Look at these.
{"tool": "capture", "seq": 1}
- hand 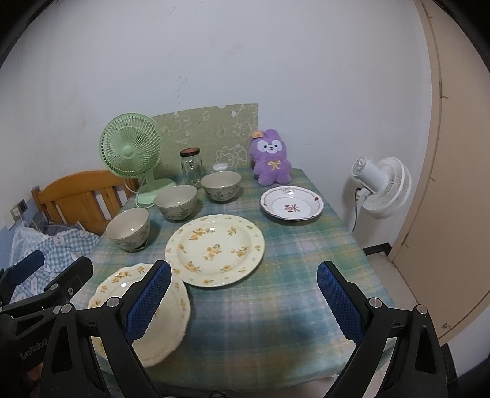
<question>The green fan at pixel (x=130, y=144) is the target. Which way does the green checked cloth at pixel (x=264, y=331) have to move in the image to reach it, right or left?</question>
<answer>Left.</answer>
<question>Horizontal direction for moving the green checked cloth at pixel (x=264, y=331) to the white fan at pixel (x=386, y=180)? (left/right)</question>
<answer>Right.</answer>
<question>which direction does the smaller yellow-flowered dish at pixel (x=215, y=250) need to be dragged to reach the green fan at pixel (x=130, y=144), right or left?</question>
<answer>Left.</answer>
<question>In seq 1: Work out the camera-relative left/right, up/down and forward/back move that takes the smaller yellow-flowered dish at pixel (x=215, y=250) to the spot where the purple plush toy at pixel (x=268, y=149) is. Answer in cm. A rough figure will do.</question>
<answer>Right 15 cm / up 30 cm / forward 24 cm.</answer>
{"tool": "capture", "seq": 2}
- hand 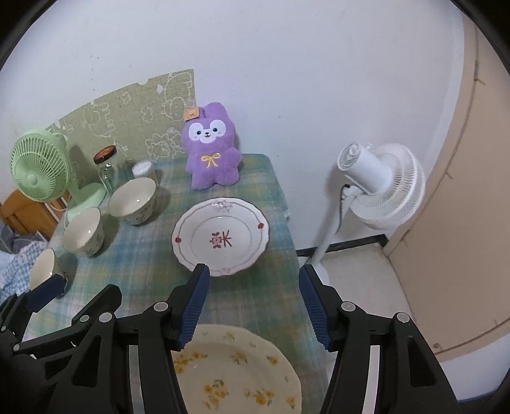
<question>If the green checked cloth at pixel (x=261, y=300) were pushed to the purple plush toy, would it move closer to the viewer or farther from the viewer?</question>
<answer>Farther.</answer>
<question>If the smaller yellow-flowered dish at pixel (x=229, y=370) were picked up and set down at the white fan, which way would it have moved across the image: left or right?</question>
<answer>Right.</answer>
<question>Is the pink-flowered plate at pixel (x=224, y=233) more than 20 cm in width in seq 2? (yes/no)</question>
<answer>No.</answer>
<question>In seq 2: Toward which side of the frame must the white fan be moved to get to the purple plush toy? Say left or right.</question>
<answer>Left.</answer>
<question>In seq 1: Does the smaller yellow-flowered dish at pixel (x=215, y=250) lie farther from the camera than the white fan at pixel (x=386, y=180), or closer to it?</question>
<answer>Closer.</answer>
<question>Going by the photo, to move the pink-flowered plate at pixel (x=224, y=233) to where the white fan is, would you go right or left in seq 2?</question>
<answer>Right.</answer>
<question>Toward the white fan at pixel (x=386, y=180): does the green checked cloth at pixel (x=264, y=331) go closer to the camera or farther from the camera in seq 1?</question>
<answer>Farther.</answer>
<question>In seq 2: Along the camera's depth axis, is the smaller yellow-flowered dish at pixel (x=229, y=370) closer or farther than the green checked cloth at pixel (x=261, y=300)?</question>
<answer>Closer.</answer>
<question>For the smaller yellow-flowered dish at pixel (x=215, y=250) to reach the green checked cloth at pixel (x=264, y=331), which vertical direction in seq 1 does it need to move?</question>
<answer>Down.</answer>
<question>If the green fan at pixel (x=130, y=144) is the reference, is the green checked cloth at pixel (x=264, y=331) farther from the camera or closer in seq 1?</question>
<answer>Closer.</answer>
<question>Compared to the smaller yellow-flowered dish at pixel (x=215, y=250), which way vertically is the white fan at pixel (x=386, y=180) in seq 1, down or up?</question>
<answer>Up.</answer>
